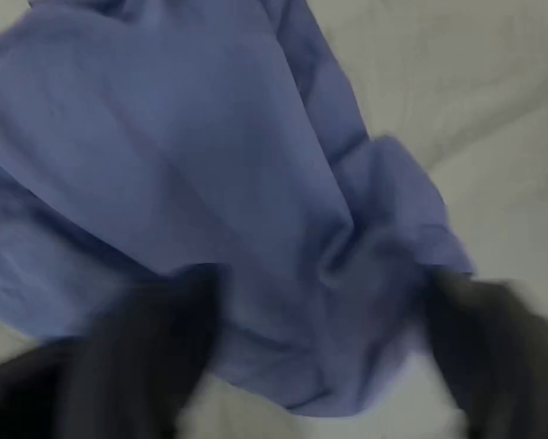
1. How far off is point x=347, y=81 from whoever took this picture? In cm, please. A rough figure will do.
The range from the camera to point x=347, y=81 is 18 centimetres.
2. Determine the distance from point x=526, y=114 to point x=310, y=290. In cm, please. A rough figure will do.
The estimated distance from point x=310, y=290 to point x=526, y=114 is 16 centimetres.
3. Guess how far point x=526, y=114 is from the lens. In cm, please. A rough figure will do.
The distance between the lens and point x=526, y=114 is 15 centimetres.
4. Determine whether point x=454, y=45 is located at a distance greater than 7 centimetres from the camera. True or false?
True.
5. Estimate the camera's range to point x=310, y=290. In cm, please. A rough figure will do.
Relative to the camera, point x=310, y=290 sits at a depth of 18 centimetres.
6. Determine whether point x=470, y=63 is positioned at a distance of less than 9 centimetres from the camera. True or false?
False.
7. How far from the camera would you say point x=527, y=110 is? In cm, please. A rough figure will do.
The scene depth at point x=527, y=110 is 15 centimetres.
